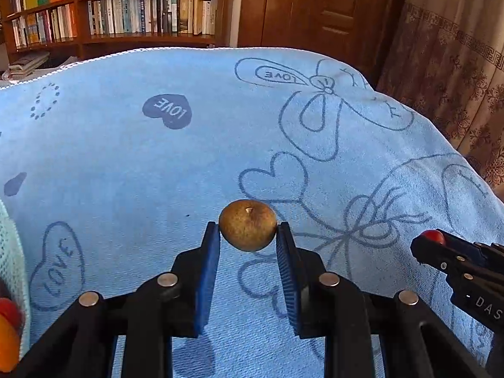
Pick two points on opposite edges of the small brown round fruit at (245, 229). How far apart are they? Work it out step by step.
Physical size ≈ 2.5 cm
Endpoints: (242, 251), (251, 200)
Size in the image = √((251 - 242)² + (251 - 200)²) = 52 px
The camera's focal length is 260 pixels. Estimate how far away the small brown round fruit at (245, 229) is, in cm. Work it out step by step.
Distance = focal length × physical size / size in the image = 260 × 2.5 / 52 = 12.5 cm
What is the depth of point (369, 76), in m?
1.32
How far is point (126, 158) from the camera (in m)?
0.26
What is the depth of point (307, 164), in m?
0.28
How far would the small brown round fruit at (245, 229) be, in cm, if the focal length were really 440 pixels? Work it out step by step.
Distance = focal length × physical size / size in the image = 440 × 2.5 / 52 = 21.2 cm
